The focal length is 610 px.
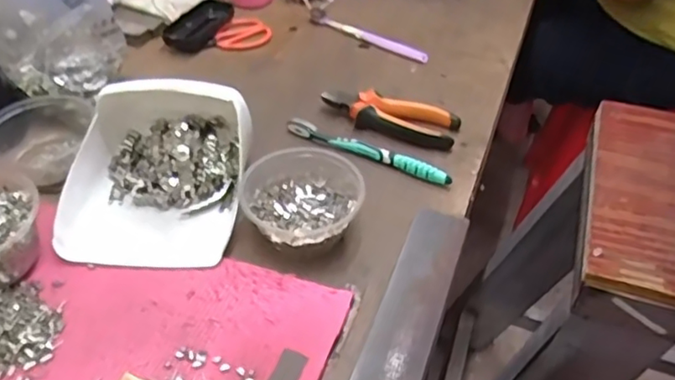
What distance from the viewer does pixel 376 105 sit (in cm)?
66.1

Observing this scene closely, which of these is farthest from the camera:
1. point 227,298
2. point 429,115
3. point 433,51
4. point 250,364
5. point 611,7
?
point 611,7

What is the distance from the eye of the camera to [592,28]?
1.151m

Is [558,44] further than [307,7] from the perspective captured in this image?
Yes

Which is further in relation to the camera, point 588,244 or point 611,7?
point 611,7

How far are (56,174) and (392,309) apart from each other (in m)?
0.346

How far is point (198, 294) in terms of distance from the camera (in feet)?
1.611

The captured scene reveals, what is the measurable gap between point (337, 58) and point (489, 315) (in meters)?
0.619

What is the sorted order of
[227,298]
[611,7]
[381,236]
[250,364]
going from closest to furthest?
1. [250,364]
2. [227,298]
3. [381,236]
4. [611,7]

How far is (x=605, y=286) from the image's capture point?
1.881 feet

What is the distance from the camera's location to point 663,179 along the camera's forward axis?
66.1 centimetres

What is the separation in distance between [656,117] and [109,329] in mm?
672

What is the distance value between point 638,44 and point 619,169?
1.855ft

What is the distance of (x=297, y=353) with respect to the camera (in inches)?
17.82

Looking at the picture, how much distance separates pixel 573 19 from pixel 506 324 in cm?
59.5

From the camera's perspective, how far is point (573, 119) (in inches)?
51.07

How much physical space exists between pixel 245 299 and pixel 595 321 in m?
0.356

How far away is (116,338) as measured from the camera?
0.462 meters

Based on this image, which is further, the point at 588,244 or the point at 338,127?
the point at 338,127

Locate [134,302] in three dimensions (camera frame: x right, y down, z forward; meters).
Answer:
(-0.162, 0.090, 0.486)

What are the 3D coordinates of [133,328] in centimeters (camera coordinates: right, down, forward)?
(-15.7, 10.7, 46.8)

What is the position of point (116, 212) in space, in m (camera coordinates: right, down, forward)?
(-0.203, 0.021, 0.560)

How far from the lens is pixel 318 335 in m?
0.466
